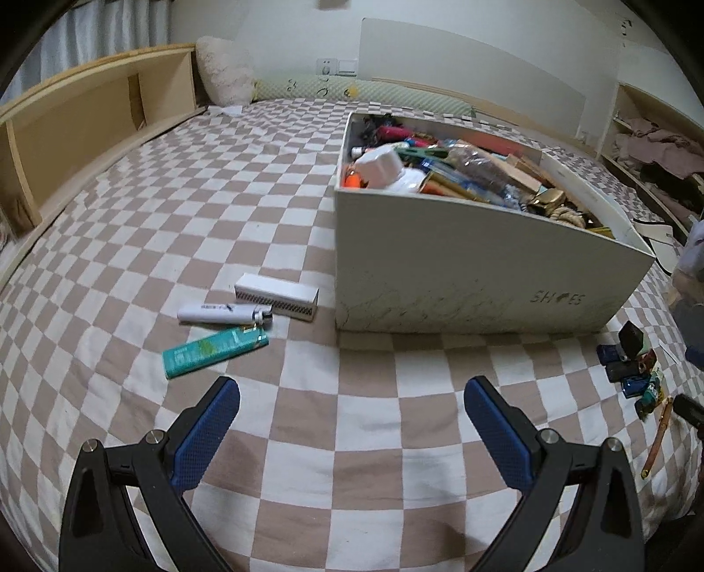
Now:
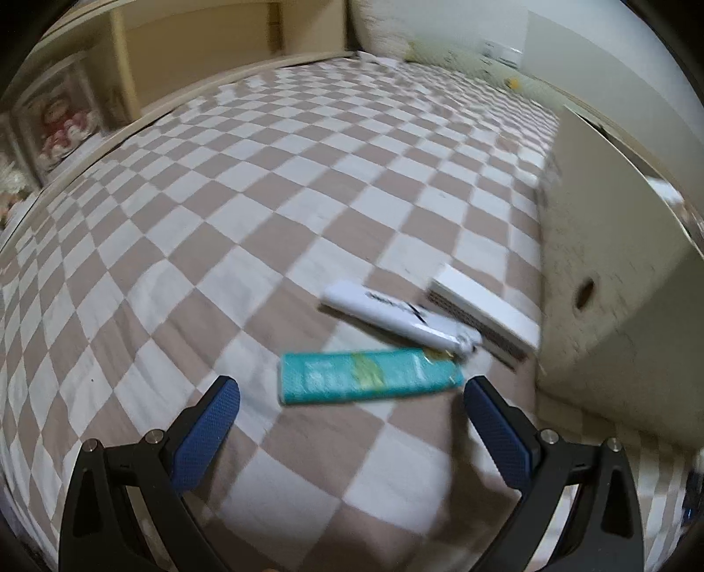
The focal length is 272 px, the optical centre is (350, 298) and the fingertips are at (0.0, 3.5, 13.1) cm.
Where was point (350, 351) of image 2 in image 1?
[197, 340]
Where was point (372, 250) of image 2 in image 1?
[209, 281]
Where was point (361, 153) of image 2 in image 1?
[201, 213]
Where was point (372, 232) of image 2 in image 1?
[208, 269]
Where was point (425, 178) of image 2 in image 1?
[247, 217]
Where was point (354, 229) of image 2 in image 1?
[197, 271]
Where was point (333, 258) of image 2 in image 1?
[185, 294]
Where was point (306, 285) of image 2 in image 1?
[171, 313]
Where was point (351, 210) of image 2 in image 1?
[194, 259]
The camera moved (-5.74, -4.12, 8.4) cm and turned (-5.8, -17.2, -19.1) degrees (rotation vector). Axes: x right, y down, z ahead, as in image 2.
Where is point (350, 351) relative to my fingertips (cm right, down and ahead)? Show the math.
Match in image 1: (197, 340)
Lens distortion: large, but it mostly cancels out here
Without the rotation = (197, 340) rotated by (5.8, 17.2, 19.1) degrees = (290, 276)
Parallax in y = 276 - 351 = -75 px
Pixels from centre = 276 - 298 = -22 px
Depth = (focal length × move down - pixels from centre × move ahead) / parallax = (272 × (-4.12) - (-22) × 8.4) / (-75) = (-1120.64 - (-184.8)) / (-75) = -935.84 / (-75) = 12.5 cm
Right of the camera = (x - centre x) × depth / focal length = (350 - 350) × 12.5 / 272 = 0.0 cm
Down from the camera = (y - centre y) × depth / focal length = (351 - 298) × 12.5 / 272 = 2.4 cm
From the fingertips = (right, down, depth) - fingertips = (0.0, 2.4, 12.5) - (0.0, 3.5, 13.1) = (0.0, -1.1, -0.6) cm
Between the fingers? maybe
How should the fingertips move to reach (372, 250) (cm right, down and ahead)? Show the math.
Match in image 1: (209, 281)
Lens distortion: too large to triangulate
Estimated depth ≈ 16.1 cm
Right of the camera = (x - centre x) × depth / focal length = (372 - 350) × 16.1 / 272 = 1.3 cm
Down from the camera = (y - centre y) × depth / focal length = (250 - 298) × 16.1 / 272 = -2.8 cm
From the fingertips = (right, down, depth) - fingertips = (1.3, -2.8, 16.1) - (0.0, 3.5, 13.1) = (1.3, -6.3, 3.0) cm
Between the fingers? no
